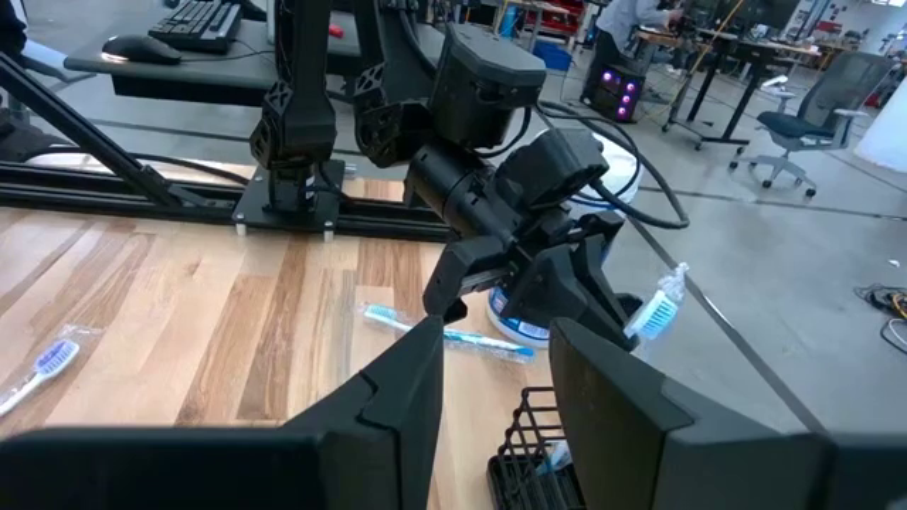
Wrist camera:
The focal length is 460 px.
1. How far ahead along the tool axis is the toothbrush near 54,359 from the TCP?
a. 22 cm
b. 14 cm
a
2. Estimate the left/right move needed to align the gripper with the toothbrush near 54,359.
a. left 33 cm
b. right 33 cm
a
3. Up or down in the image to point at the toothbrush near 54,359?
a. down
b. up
a
